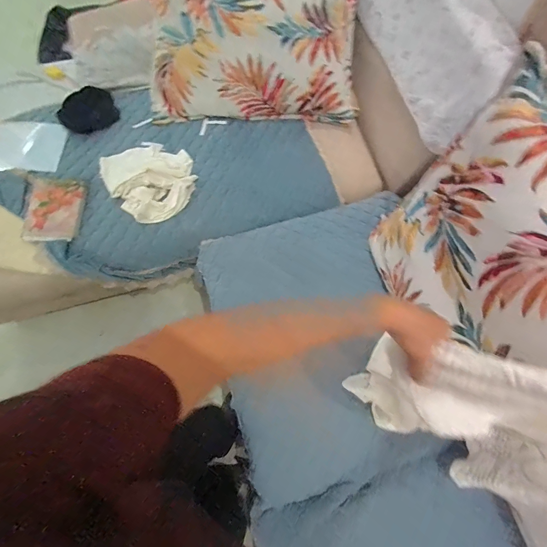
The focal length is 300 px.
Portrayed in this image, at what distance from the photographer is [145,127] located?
116.7 cm

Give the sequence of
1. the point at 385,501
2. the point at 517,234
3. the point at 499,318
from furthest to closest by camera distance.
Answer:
the point at 385,501 > the point at 499,318 > the point at 517,234

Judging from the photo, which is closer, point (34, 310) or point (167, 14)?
point (167, 14)

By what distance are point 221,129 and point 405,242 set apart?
0.761 meters

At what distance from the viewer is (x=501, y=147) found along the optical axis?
0.567 meters

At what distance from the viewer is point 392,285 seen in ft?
2.842

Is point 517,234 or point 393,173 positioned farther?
point 393,173

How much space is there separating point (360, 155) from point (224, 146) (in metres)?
0.486

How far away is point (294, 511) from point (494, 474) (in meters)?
0.497

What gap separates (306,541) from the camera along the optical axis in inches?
30.32

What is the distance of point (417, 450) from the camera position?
81.2cm

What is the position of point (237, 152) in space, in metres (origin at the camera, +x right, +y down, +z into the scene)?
(-0.130, -0.440, 1.085)

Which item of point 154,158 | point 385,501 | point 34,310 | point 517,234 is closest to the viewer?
point 517,234

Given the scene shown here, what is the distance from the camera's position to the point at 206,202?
3.381 ft

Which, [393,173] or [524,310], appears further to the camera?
[393,173]

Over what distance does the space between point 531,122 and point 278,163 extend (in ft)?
2.342

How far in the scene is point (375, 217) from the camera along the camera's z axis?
1.005m

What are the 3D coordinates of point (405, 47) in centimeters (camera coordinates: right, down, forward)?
(40.6, -69.7, 91.6)

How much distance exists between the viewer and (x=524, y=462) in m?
0.642

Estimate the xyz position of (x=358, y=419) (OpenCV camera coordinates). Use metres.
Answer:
(0.238, 0.407, 0.830)

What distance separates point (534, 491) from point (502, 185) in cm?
62.2

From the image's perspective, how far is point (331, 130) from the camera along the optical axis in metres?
1.083

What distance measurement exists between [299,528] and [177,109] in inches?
54.63
